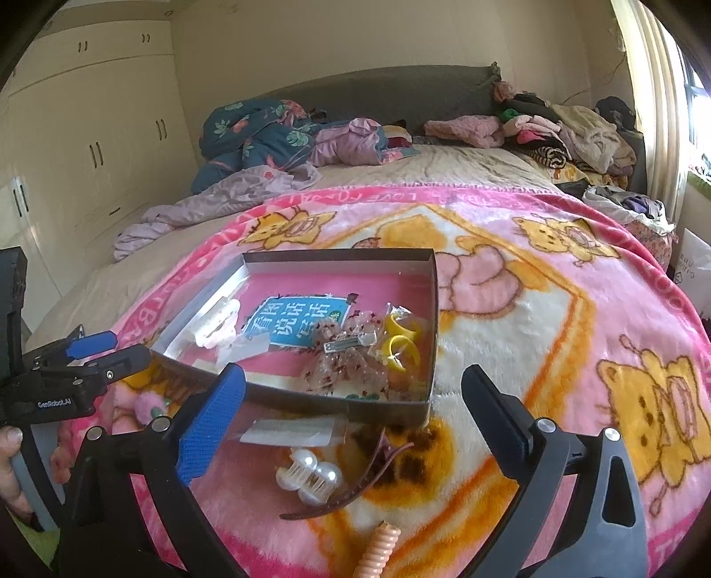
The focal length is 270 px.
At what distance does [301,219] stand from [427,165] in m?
0.67

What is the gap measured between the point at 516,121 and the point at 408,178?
3.152 feet

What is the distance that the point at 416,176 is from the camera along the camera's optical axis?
2.851ft

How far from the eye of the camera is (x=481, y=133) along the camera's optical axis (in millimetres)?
1240

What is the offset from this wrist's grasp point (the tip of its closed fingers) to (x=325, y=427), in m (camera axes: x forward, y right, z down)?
(0.051, -0.021, 0.061)

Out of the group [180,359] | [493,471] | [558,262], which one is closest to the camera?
[493,471]

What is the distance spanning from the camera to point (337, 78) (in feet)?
5.24

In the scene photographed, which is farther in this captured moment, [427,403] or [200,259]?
[200,259]

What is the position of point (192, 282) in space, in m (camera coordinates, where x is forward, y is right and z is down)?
(0.442, -0.297, -0.018)

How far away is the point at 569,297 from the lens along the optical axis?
272 mm

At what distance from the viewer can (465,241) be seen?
0.43 m

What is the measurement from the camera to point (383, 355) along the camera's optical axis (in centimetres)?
22.2

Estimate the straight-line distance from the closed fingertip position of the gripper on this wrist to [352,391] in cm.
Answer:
10.3

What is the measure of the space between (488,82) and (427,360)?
207.0cm

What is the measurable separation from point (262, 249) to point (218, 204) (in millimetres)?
586

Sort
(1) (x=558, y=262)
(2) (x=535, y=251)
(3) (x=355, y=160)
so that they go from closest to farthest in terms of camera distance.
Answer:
(1) (x=558, y=262) < (2) (x=535, y=251) < (3) (x=355, y=160)

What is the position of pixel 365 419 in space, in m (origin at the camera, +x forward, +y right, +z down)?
(0.197, 0.009, 0.099)

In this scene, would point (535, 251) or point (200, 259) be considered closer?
point (535, 251)

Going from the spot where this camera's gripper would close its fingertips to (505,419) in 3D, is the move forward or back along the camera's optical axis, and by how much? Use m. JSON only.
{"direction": "back", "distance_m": 0.059}

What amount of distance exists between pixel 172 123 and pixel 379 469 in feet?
10.24

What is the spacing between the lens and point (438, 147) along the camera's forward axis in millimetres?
1346

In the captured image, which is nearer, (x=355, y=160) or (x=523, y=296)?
(x=523, y=296)

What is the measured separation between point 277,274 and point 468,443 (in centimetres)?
34.9

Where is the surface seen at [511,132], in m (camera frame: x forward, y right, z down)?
(1.194, 0.925, -0.934)

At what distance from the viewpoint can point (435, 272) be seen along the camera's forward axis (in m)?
0.30

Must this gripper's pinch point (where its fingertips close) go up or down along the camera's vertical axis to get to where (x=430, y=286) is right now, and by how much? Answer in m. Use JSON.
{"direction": "up", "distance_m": 0.043}

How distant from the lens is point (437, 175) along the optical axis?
848mm
